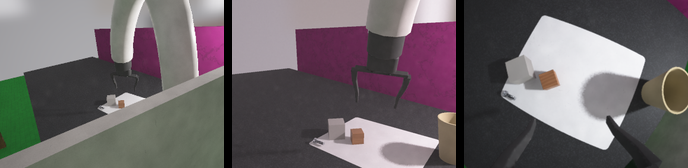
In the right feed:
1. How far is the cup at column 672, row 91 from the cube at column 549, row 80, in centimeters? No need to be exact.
26 centimeters
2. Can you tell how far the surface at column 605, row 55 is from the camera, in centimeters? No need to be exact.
29 centimeters
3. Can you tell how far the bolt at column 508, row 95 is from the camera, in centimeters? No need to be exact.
27 centimeters
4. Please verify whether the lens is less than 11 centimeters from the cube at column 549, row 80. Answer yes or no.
No
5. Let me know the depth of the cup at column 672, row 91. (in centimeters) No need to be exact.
23 centimeters
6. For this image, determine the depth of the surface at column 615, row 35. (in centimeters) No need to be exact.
29 centimeters
